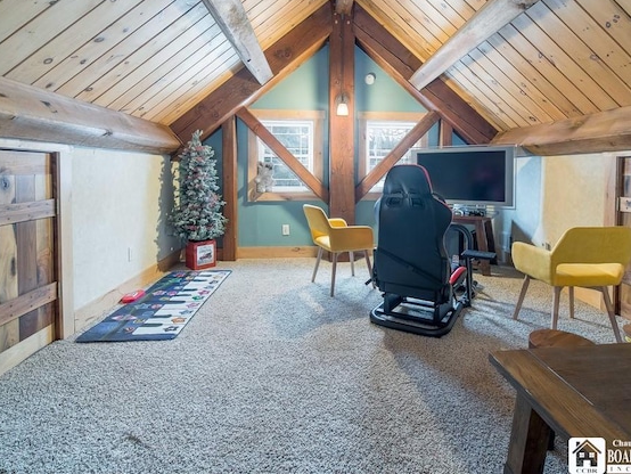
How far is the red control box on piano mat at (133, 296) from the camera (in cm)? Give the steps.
Edge pixels: (119, 301), (144, 292)
Physical size ≈ 23.4 cm
Size in pixels = √((144 - 119)² + (301 - 292)²) = 27 px
Focal length ≈ 360 px
Depth = focal length × physical size / size in pixels = 360 × 23.4 / 27 = 312.0 cm
